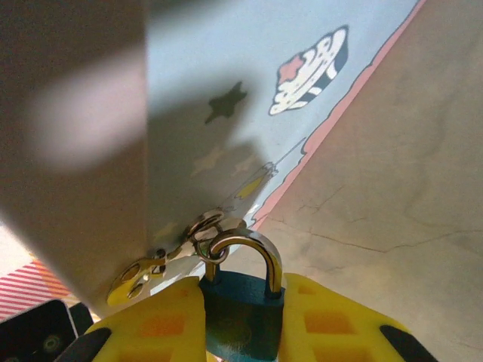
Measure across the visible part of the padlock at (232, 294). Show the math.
True size ≈ 2.2 cm
Edges: (203, 294), (283, 294)
Apparent size = 283 - 203 = 80 px
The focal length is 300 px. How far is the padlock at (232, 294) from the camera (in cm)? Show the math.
Distance = focal length × true size / apparent size = 300 × 2.2 / 80 = 8.2 cm
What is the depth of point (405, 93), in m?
0.067
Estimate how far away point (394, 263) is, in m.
0.090
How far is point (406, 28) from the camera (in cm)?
6.1
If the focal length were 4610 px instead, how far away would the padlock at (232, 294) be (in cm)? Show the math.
Distance = focal length × true size / apparent size = 4610 × 2.2 / 80 = 126.8 cm
